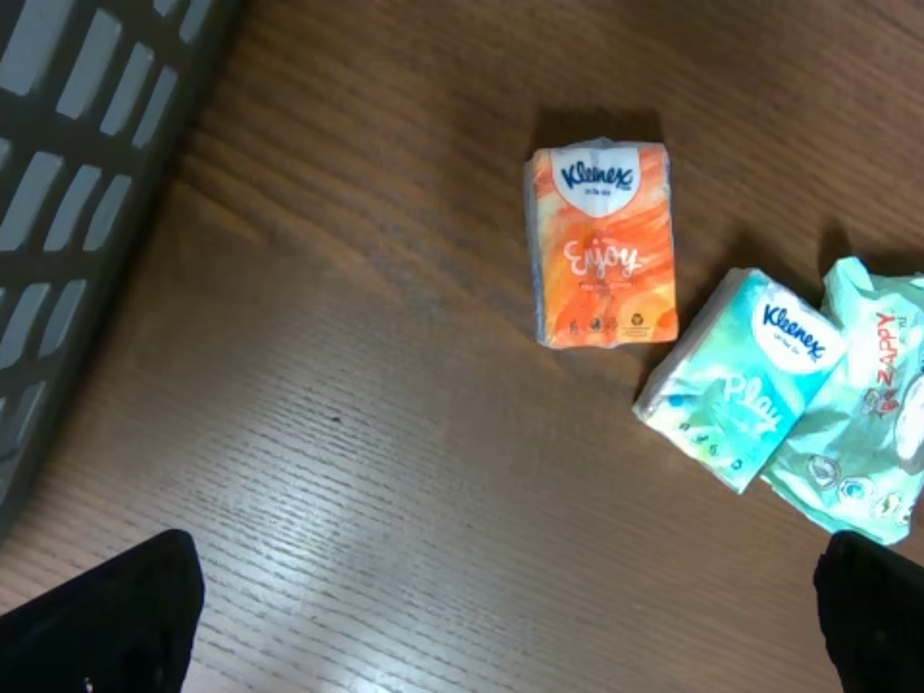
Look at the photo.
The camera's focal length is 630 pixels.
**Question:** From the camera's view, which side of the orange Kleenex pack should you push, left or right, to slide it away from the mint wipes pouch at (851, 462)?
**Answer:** right

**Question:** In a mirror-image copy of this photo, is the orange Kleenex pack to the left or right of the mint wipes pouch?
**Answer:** right

